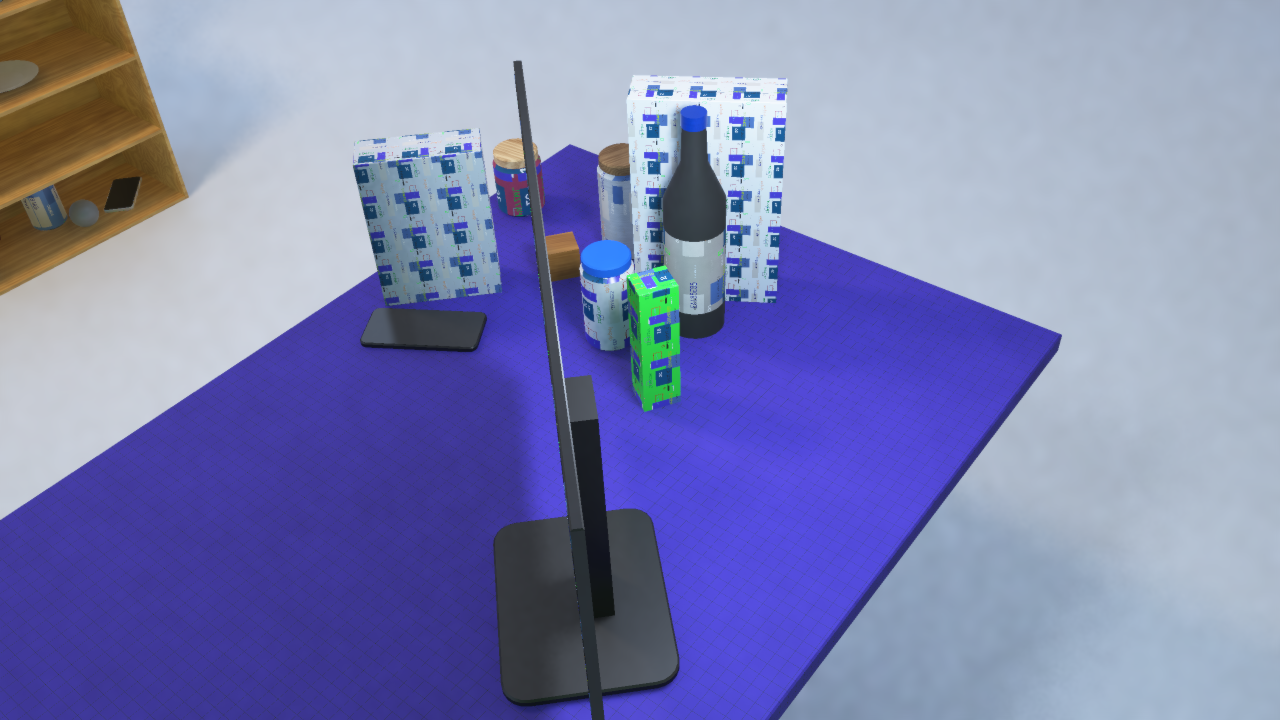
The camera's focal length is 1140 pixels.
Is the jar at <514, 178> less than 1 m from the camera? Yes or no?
No.
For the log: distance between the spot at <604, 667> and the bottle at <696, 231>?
~0.52 m.
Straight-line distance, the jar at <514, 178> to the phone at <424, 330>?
~0.28 m.
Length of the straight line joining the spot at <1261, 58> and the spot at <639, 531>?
~2.90 m.
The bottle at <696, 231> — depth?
~1.34 m.
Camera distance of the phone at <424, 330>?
~1.47 m.
